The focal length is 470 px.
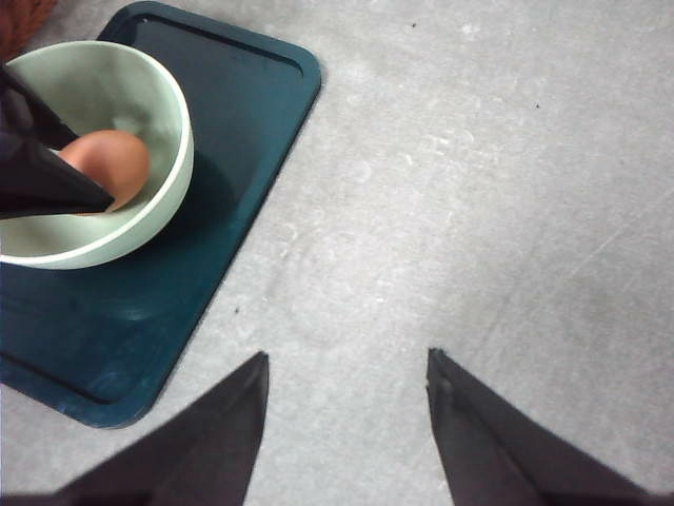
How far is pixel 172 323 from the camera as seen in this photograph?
270mm

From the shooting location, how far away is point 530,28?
343 mm

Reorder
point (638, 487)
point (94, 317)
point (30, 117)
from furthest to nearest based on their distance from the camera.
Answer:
point (94, 317)
point (30, 117)
point (638, 487)

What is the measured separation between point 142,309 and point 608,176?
0.966ft

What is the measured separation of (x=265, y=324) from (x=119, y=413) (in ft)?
0.288

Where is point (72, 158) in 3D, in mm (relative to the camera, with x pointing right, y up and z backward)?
(-147, 50, -257)

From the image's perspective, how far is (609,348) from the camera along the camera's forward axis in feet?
0.871

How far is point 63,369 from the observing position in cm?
26.4

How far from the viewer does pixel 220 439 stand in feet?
0.284

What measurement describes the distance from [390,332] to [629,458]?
13.7 cm

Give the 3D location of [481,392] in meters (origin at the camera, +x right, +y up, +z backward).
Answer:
(0.028, -0.029, -0.099)

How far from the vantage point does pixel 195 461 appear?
7.7 centimetres

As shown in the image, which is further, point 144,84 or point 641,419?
point 144,84

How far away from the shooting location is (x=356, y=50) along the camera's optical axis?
1.116 feet

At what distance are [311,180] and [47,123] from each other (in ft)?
0.493

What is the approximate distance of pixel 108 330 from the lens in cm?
27.2

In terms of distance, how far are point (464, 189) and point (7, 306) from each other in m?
0.282

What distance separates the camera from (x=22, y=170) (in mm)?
206

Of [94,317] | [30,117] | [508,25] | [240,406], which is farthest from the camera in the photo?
[508,25]

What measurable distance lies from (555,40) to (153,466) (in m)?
0.368

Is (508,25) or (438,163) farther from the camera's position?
(508,25)

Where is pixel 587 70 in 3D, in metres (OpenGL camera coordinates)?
(0.166, 0.125, -0.330)

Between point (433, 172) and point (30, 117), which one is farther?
point (433, 172)
